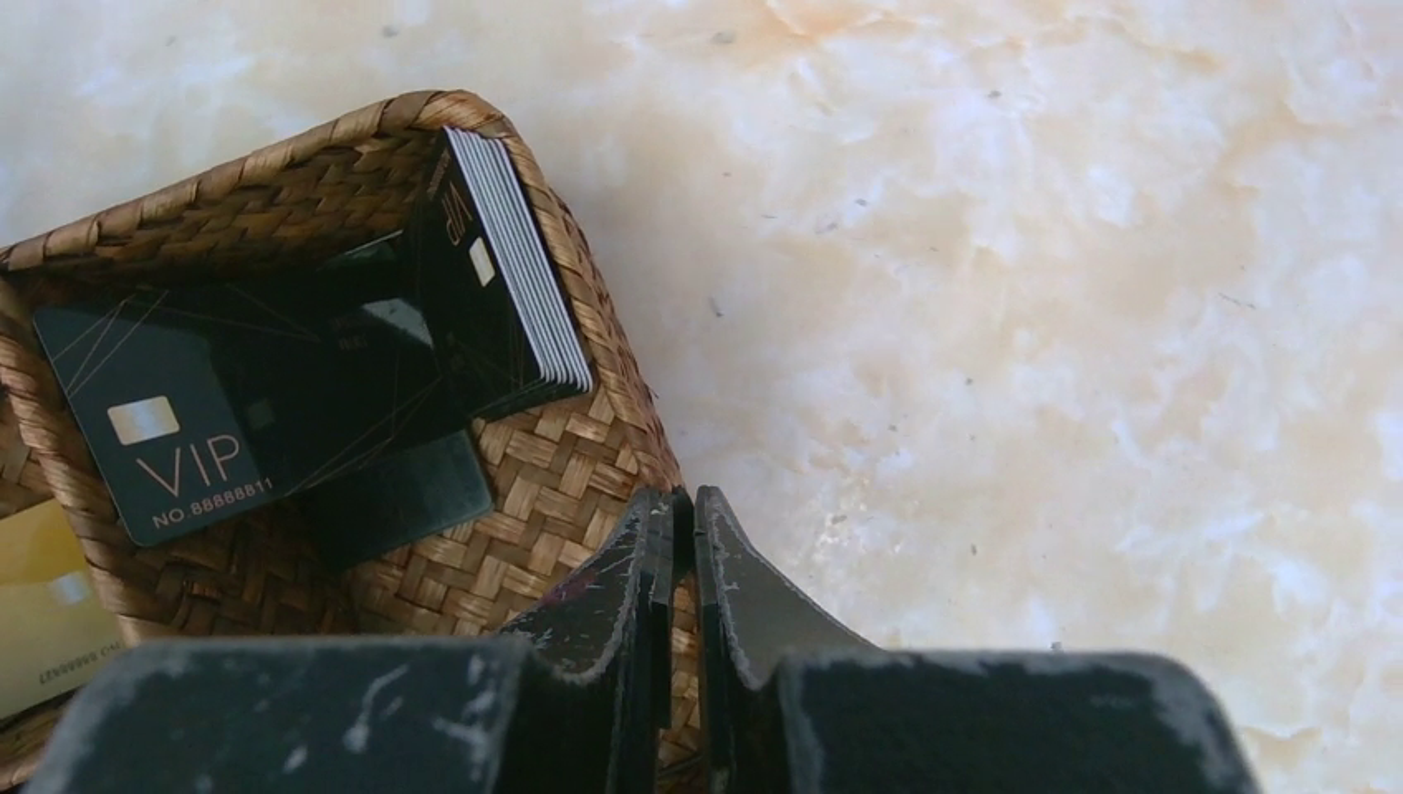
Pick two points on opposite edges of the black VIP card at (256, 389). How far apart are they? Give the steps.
Actual span ≈ 4.9 cm
Opposite edges: (218, 285), (294, 491)
Apparent span = √((294 − 218)² + (491 − 285)²) = 220 px
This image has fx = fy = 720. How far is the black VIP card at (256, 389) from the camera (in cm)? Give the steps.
Depth = focal length × actual span ÷ apparent span = 720 × 4.9 ÷ 220 = 16.0 cm
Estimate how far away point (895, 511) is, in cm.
22.9
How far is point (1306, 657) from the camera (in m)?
0.239
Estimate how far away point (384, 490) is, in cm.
19.5
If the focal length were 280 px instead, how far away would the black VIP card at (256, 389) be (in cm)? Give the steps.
Depth = focal length × actual span ÷ apparent span = 280 × 4.9 ÷ 220 = 6.2 cm
